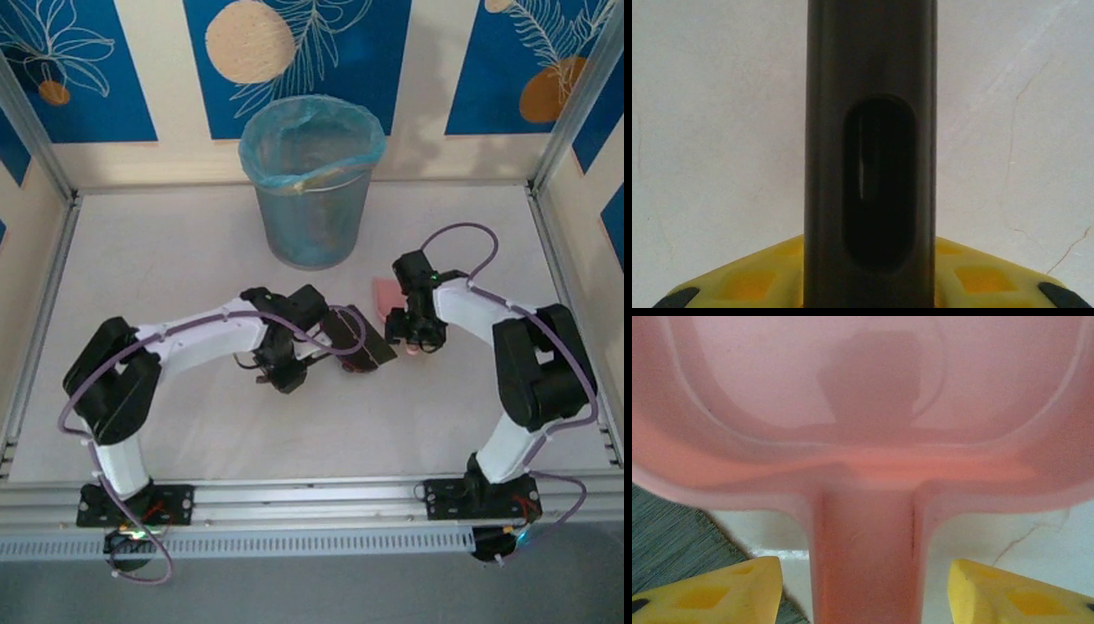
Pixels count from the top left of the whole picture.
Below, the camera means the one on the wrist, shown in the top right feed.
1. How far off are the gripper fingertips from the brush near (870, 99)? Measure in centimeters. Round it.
5
